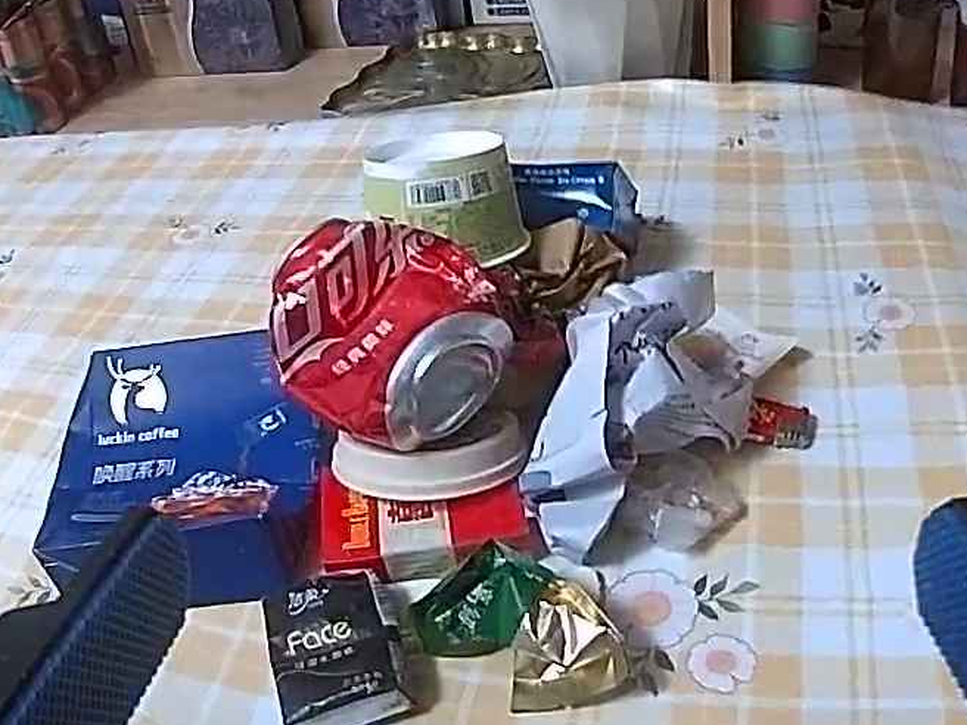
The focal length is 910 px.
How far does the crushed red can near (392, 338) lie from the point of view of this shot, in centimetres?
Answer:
Roughly 36.6 cm.
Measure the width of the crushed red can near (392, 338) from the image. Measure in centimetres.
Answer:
Approximately 10.3 cm.
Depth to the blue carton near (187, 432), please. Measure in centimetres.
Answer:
I'd estimate 43.0 cm.
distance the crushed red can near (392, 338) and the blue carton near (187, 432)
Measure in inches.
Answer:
Estimated: 5.8 in.
